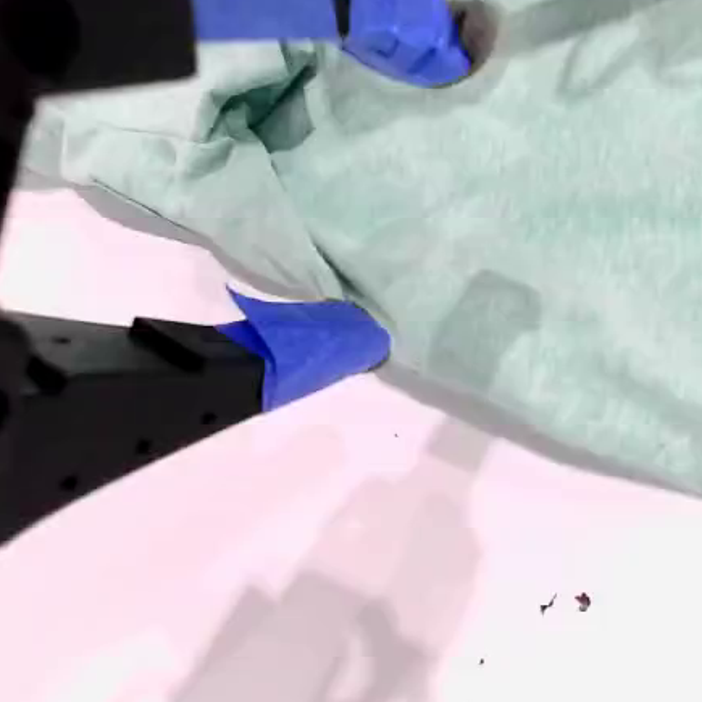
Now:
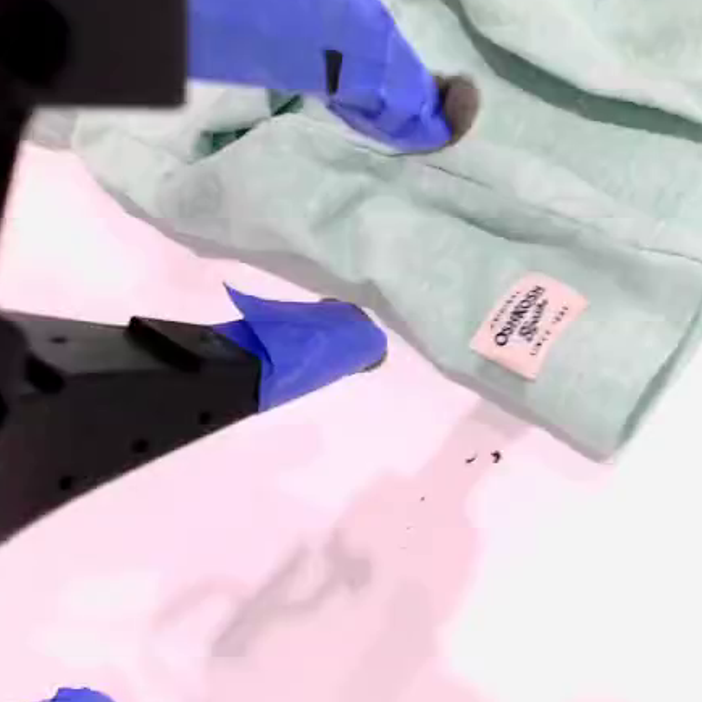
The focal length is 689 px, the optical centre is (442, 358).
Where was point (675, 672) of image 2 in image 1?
out of view
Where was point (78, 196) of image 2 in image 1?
[76, 299]
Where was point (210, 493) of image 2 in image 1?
[197, 665]
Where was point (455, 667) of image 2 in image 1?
out of view
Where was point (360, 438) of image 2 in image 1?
[398, 591]
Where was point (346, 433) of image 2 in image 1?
[379, 584]
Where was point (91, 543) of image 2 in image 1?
out of view
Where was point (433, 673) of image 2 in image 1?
out of view
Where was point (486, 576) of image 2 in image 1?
out of view
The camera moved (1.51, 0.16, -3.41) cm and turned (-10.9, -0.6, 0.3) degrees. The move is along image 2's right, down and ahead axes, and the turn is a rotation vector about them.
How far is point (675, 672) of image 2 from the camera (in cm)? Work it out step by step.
Match in image 1: out of view, so can't triangulate
Estimated depth: about 15.1 cm
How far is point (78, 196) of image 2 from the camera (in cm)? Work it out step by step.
Match in image 1: (76, 299)
Lens distortion: too large to triangulate
Estimated depth: about 25.5 cm
